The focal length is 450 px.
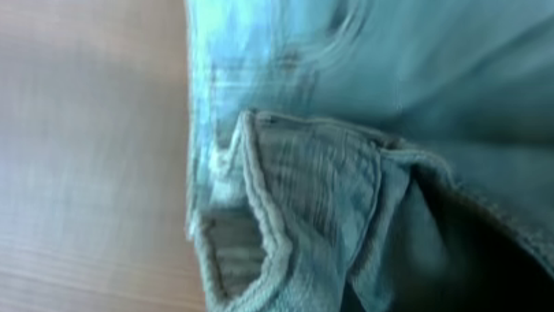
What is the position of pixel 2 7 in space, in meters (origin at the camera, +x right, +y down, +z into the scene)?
(-0.132, -0.072, 0.223)

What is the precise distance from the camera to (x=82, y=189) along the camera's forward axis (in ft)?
0.858

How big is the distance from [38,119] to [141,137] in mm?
53

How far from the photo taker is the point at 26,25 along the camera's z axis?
226 mm

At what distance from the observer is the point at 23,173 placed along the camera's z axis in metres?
0.257

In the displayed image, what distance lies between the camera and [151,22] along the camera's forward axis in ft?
0.746

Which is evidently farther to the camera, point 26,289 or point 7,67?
point 26,289

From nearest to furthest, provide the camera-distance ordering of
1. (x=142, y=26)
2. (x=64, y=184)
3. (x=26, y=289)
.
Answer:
(x=142, y=26), (x=64, y=184), (x=26, y=289)

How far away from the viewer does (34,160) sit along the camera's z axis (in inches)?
10.00

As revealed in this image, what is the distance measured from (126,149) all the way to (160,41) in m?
0.064

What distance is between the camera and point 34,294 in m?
0.288

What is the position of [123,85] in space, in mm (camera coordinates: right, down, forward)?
(-80, -37, 239)

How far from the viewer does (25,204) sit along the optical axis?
0.264m

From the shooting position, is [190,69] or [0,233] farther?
[0,233]

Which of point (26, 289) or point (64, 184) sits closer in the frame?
point (64, 184)

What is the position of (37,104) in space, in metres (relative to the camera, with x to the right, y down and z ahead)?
(-0.124, -0.027, 0.242)

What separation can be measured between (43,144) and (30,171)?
19 mm

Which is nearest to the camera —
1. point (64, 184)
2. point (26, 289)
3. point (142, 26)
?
point (142, 26)

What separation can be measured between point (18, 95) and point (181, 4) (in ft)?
0.320

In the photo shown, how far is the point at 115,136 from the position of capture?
0.820ft

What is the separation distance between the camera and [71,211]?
267mm

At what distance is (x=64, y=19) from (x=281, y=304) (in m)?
0.207

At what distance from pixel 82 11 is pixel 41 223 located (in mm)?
125
